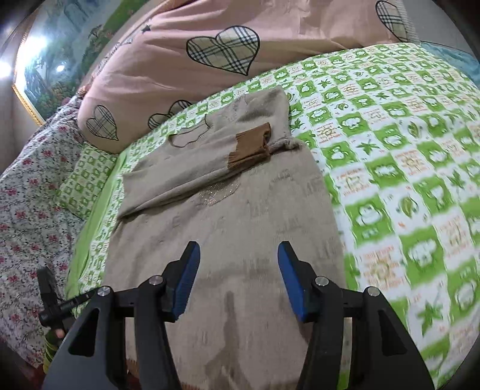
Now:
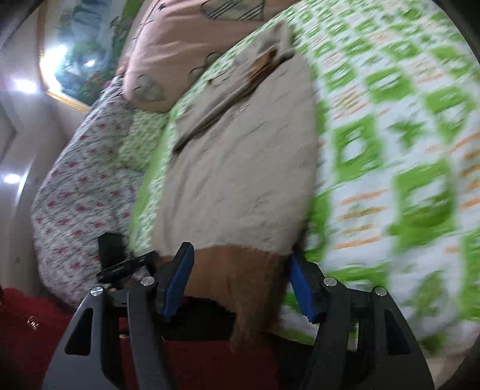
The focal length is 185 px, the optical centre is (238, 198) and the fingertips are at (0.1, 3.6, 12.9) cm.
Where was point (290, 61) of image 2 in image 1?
[288, 155]
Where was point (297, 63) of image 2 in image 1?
[298, 160]
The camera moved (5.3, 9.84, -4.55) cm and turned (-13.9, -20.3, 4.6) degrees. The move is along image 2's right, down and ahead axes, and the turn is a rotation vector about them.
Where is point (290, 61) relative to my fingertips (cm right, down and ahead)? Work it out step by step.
In image 1: (288, 155)
Lens distortion: too large to triangulate
Depth by eye ~ 21.4 cm
Right of the camera ~ 8.0 cm
Down from the camera ~ -20.6 cm
Offset = (right, down, depth) - fingertips = (8.0, -20.6, 21.4) - (0.1, 3.6, 12.9) = (7.9, -24.2, 8.5) cm
Between the fingers? no
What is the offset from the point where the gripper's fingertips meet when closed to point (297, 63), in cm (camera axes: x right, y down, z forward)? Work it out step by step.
In image 1: (298, 160)
Lens distortion: too large to triangulate
Depth by eye ~ 19.8 cm
Right of the camera ~ 8.4 cm
Down from the camera ~ -19.0 cm
Offset = (right, down, depth) - fingertips = (8.4, -19.0, 19.8) - (0.1, 3.6, 12.9) = (8.3, -22.6, 6.9) cm
Between the fingers? no
